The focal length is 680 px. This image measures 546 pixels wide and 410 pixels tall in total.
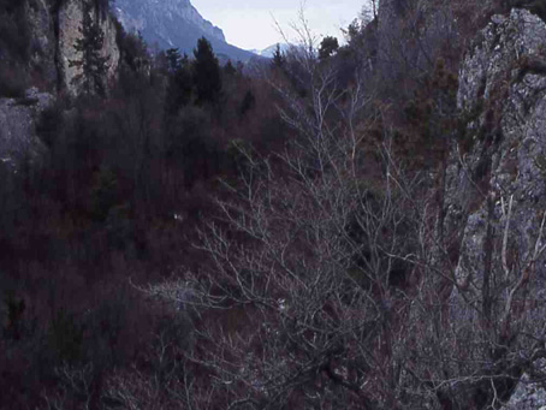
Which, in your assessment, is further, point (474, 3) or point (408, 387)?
point (474, 3)

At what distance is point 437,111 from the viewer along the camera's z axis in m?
13.4

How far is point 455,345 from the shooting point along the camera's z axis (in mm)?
7377

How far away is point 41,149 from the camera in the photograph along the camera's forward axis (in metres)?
30.7

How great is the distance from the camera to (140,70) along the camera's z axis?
44.9 metres

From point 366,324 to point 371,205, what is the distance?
121 inches

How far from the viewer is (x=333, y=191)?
449 inches

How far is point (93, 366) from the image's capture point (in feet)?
63.1

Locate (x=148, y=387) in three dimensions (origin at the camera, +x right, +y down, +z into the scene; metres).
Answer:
(-2.50, 3.69, 14.37)

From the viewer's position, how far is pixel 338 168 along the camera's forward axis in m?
11.1

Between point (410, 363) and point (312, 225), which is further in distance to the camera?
point (312, 225)

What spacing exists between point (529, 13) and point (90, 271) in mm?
18450

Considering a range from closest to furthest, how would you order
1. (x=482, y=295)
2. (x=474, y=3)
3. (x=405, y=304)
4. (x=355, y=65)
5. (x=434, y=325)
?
(x=482, y=295), (x=434, y=325), (x=405, y=304), (x=474, y=3), (x=355, y=65)

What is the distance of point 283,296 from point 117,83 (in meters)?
27.0

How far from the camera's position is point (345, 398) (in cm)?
1035

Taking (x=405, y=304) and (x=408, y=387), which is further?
(x=405, y=304)

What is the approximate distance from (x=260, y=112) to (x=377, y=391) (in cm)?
2365

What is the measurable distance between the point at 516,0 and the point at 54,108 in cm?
2381

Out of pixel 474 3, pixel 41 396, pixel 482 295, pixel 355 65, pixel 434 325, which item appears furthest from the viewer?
pixel 355 65

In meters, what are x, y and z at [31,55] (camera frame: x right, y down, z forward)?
(-14.64, -9.13, 42.25)

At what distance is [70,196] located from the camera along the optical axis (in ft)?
97.1

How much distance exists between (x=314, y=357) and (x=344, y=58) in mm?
26191

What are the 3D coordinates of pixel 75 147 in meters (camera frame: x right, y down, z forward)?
(-8.80, -2.61, 31.12)
